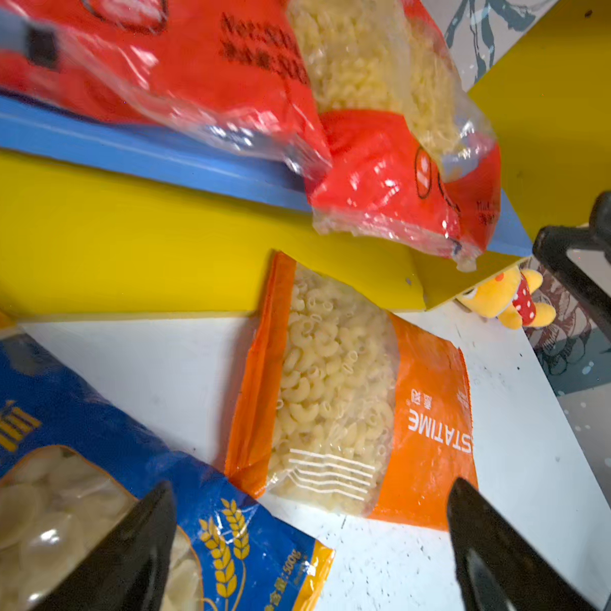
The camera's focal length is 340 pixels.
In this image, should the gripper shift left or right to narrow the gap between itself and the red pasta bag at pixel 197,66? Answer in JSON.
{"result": "left"}

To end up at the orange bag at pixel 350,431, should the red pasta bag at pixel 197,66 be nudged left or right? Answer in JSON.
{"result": "right"}

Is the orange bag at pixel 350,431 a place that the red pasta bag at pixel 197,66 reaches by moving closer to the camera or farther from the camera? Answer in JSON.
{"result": "farther"}

